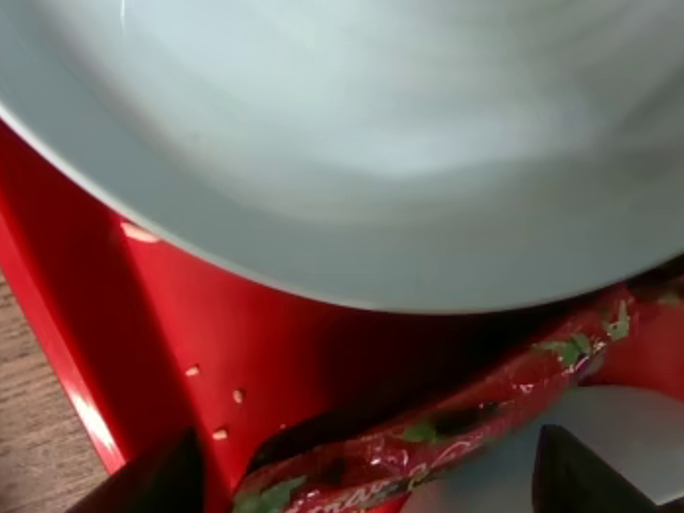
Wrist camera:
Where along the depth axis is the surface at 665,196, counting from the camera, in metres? Depth: 0.120 m.
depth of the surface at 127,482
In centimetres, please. It's roughly 7.6 cm from the lens.
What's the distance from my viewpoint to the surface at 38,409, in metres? I'd say 0.130 m.
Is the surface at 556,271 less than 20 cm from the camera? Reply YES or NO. YES
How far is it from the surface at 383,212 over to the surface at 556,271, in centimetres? Roughly 3.4 cm in a straight line.
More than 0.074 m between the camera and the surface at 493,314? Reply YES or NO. YES
